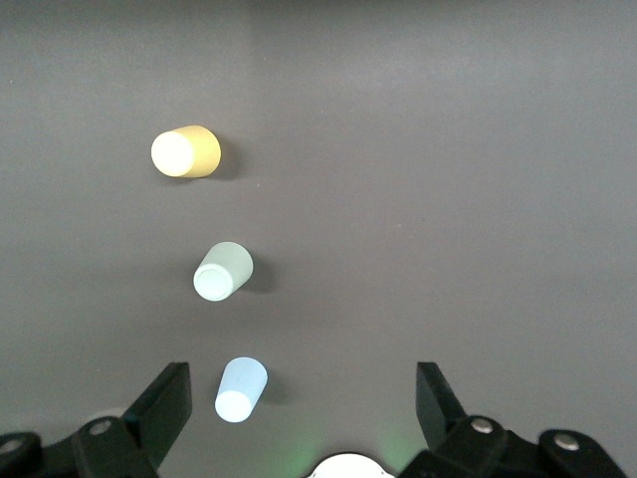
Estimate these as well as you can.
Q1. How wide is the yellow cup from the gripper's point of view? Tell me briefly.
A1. roughly 7.0 centimeters

